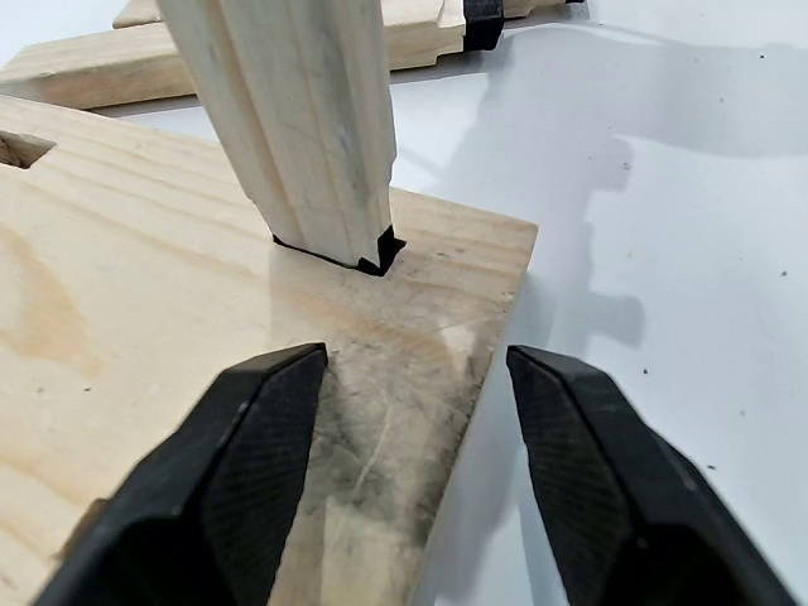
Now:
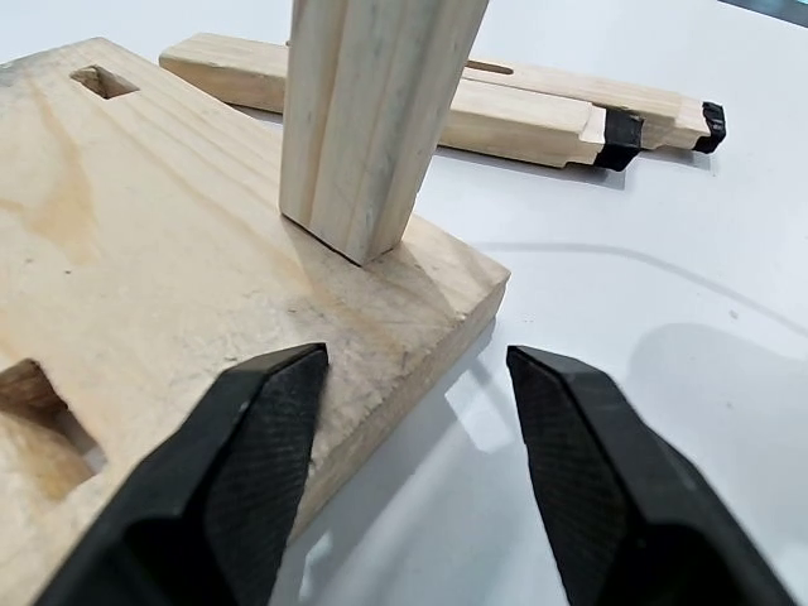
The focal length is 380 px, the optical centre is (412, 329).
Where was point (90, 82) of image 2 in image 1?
out of view
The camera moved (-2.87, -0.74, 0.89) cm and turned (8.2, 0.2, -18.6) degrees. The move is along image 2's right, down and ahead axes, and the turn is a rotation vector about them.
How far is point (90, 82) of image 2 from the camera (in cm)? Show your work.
In image 1: out of view, so can't triangulate
Depth ≈ 20.4 cm
